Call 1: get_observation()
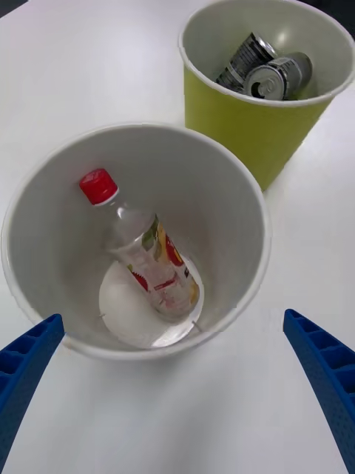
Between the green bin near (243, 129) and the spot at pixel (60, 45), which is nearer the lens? The green bin near (243, 129).
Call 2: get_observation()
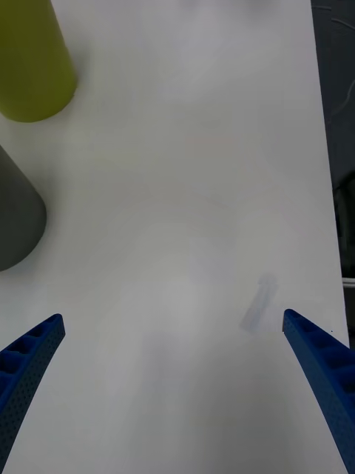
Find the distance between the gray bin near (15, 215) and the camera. Around 365 mm.
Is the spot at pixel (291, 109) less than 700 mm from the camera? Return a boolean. True
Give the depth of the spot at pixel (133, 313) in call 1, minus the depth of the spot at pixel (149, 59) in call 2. -119 mm.
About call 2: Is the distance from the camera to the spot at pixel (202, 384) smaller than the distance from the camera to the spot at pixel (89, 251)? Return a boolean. True
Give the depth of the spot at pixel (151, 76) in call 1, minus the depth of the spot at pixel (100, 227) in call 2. 199 mm.
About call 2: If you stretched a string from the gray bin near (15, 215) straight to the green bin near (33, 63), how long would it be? Around 234 mm.
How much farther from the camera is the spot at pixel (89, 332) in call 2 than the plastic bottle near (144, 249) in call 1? 82 mm.
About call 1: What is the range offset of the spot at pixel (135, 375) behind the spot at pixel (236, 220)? Around 104 mm.
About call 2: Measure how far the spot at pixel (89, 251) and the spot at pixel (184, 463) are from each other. Around 290 mm.
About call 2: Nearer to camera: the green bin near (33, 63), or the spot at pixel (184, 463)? The spot at pixel (184, 463).
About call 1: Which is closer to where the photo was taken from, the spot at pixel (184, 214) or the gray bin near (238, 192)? The gray bin near (238, 192).
